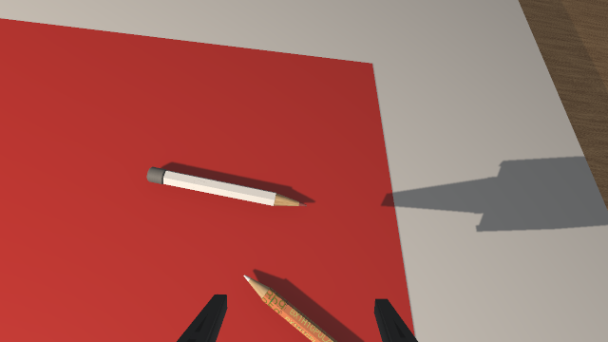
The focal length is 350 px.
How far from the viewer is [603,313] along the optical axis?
9.43 inches

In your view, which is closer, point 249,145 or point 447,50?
point 249,145

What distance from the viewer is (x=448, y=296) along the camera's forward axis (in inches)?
8.84

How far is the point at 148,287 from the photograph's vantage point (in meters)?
0.194

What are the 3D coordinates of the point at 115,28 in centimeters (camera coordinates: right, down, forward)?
(-15.0, -11.3, 27.4)

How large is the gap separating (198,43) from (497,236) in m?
0.275

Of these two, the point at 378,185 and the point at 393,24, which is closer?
the point at 378,185

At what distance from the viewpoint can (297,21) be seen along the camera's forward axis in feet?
1.041

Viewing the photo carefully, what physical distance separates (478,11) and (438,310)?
0.323 m

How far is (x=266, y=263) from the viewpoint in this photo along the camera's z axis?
21.2cm

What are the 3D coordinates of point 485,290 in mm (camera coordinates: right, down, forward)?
(122, 80, 231)

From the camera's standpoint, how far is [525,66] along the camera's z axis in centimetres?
34.9

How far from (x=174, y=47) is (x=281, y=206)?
0.516ft

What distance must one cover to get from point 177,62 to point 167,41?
2.3 cm

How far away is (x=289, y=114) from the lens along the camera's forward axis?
10.51 inches

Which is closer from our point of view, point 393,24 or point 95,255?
point 95,255

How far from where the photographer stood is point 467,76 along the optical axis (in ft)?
1.069
